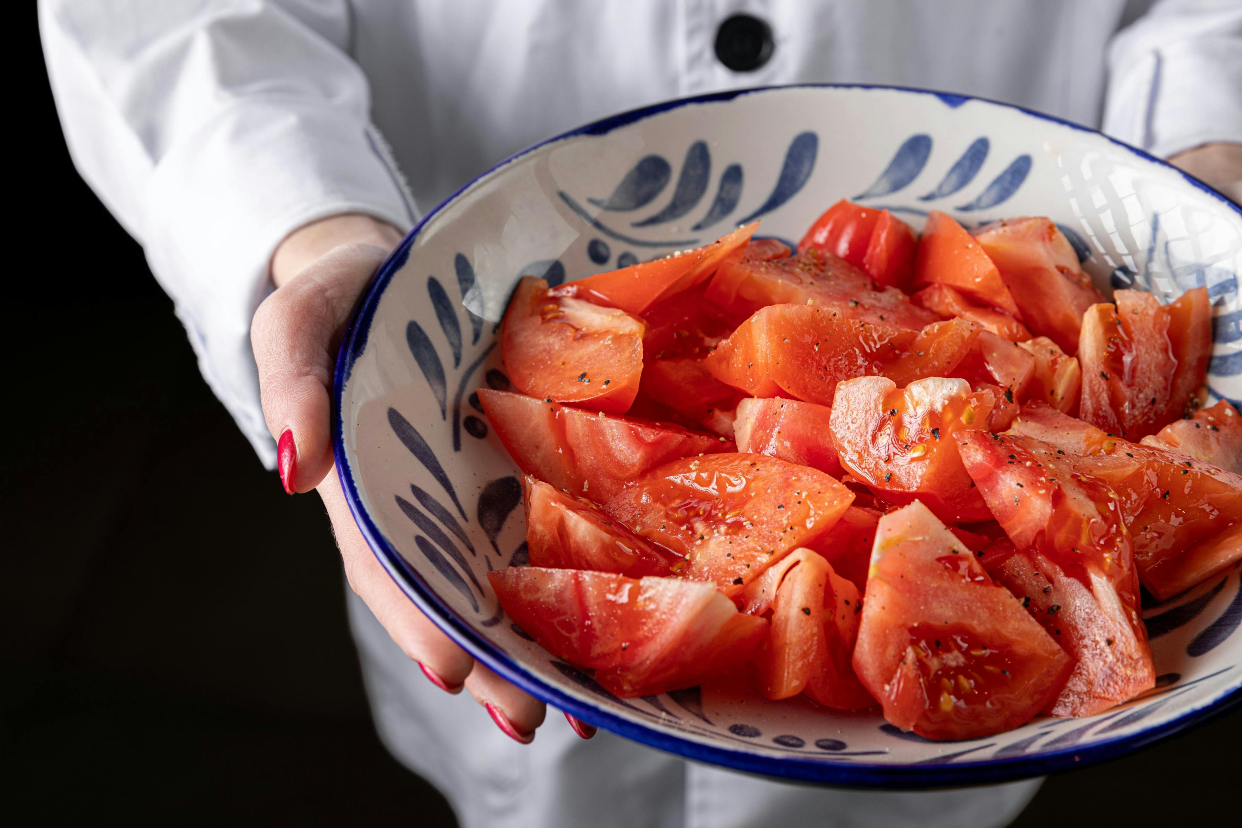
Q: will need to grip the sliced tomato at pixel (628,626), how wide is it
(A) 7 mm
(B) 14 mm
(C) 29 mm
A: C
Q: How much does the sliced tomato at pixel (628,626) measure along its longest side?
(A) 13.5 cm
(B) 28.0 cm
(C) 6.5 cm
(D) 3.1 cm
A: C
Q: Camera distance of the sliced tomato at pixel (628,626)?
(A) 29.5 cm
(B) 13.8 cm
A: A
